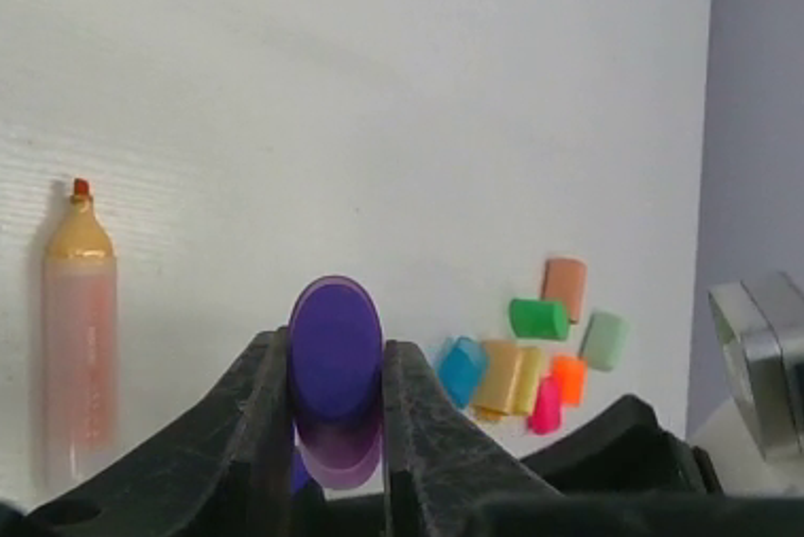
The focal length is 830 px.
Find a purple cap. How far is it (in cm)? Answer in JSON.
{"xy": [336, 325], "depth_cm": 13.2}
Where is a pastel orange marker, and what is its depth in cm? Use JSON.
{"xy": [81, 262], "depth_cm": 26.5}
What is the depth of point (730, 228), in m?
0.807
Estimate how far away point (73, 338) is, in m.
0.264
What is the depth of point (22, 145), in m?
0.262
